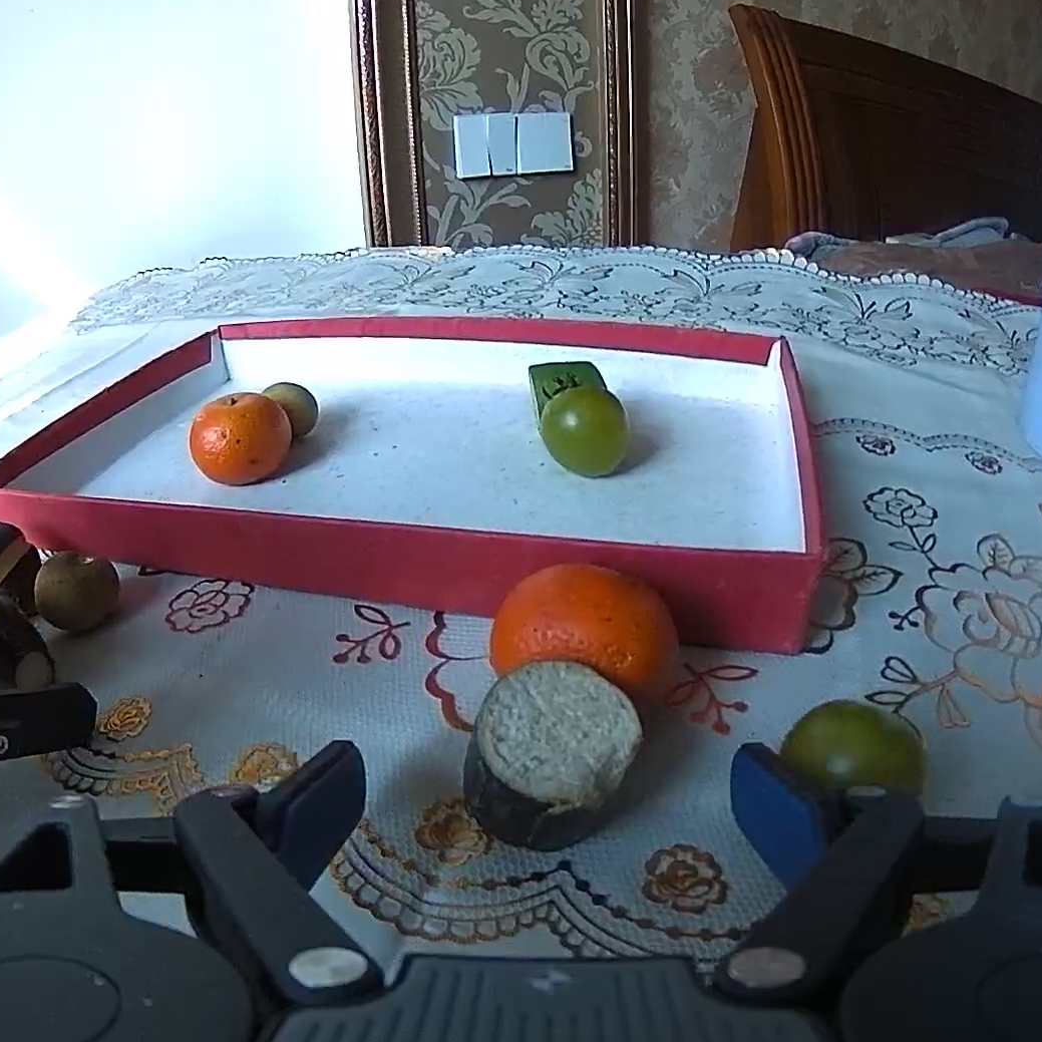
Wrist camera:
**Working leftmost-first in the camera view, which should be grasped before the other, the orange at (595, 617) or the small brown fruit at (76, 590)?**
The small brown fruit

**If someone named the wrong side of the small brown fruit at (76, 590) for the orange at (595, 617) from the camera's view, which side would the error say: left or right?**
Left

**If you convert top-origin pixel y to y-up coordinates using y' = height - y, which has the smaller y', the orange at (595, 617) or the green fruit at (583, 422)?**
The orange

